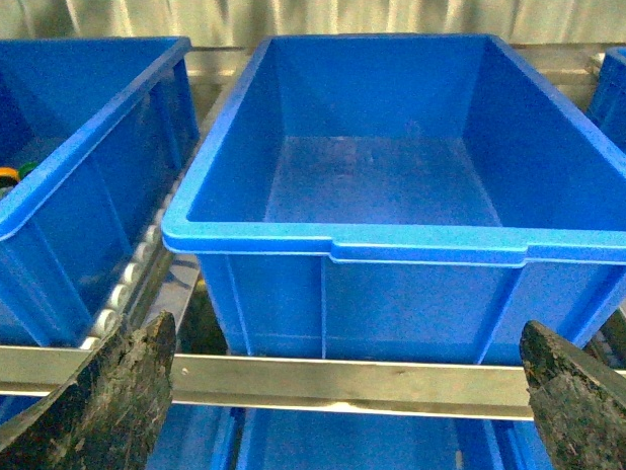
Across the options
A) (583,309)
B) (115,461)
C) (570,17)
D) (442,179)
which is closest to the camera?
(115,461)

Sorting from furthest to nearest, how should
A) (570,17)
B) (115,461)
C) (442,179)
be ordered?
(570,17)
(442,179)
(115,461)

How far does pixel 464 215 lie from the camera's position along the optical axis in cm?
52.9

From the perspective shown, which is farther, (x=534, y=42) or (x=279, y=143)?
(x=534, y=42)

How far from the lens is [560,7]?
3.286 ft

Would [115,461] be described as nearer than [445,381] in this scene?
Yes

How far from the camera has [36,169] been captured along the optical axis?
324 mm

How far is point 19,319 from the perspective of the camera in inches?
12.61

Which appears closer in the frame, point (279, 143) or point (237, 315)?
point (237, 315)

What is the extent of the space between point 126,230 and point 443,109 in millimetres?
510

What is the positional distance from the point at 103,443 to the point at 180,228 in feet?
0.648

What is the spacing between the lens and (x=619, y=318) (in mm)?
347

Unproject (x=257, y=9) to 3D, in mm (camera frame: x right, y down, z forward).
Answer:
(-158, -647, 1154)

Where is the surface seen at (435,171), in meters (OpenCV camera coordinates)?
(0.185, -0.096, 0.610)

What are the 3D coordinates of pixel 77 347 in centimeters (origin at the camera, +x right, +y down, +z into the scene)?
(-21.4, 10.3, 36.3)

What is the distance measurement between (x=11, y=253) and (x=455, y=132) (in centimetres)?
62.4

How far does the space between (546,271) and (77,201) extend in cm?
38.5

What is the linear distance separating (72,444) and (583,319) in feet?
1.091

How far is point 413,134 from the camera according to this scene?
0.686 meters

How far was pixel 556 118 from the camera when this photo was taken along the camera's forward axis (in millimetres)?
385

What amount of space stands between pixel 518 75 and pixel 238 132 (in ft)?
1.135

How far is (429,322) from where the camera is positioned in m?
0.309

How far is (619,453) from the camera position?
70 millimetres
